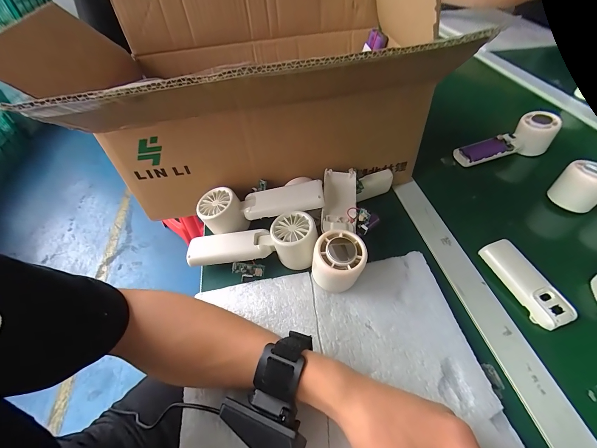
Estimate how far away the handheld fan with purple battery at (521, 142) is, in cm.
48.8
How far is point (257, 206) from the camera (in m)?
0.351
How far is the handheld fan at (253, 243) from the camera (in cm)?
35.6
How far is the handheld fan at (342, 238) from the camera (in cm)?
35.2
